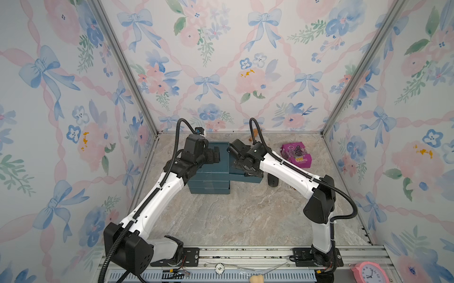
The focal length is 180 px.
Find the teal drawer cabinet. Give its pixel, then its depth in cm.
(211, 179), 81.9 cm
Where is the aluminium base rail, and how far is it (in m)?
(277, 259), 0.766 m
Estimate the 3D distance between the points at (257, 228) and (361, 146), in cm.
69.0
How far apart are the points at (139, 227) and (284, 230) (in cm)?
66.2
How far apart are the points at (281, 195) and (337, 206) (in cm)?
28.3
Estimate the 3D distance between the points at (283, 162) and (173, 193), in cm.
34.4
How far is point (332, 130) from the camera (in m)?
1.184
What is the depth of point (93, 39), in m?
0.713
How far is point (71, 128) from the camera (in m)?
0.588
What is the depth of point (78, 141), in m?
0.617
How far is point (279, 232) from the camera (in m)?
0.828
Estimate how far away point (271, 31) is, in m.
0.804
